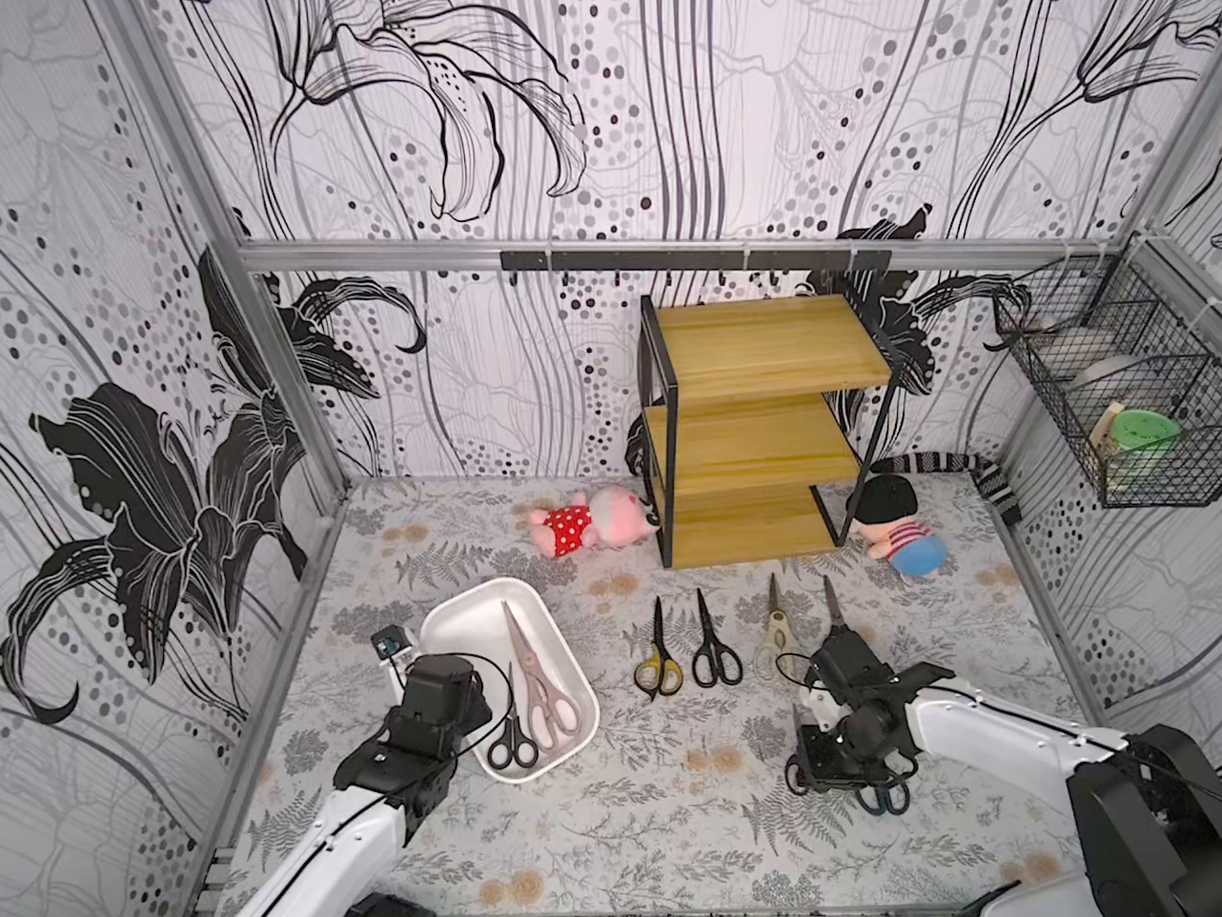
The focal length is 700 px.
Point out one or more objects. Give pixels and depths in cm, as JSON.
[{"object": "yellow handled scissors", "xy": [661, 675], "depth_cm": 98.0}, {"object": "all black scissors", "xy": [715, 661], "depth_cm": 100.3}, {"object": "green lid in basket", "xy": [1131, 429], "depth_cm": 81.2}, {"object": "black hook rail", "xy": [509, 261], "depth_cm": 93.1}, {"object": "striped black white plush tail", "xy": [994, 480], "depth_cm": 122.8}, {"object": "pink plush doll red dress", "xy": [612, 516], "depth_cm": 109.6}]
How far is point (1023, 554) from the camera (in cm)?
118.4
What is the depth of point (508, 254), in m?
0.923
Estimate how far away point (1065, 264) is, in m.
0.932
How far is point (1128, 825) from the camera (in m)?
0.444
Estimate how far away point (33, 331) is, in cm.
63.9
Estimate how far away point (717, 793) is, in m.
0.886
